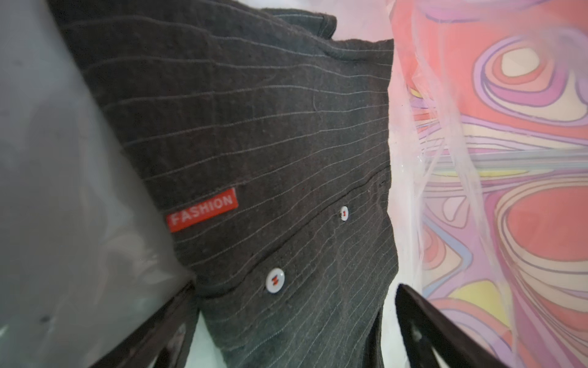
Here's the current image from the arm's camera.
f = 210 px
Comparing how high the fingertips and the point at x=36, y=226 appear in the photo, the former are lower.
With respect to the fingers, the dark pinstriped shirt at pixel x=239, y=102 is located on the left.
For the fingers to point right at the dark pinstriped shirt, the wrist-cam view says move up.
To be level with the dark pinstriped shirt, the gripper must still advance 0.040 metres.
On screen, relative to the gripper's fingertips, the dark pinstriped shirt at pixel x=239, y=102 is higher.
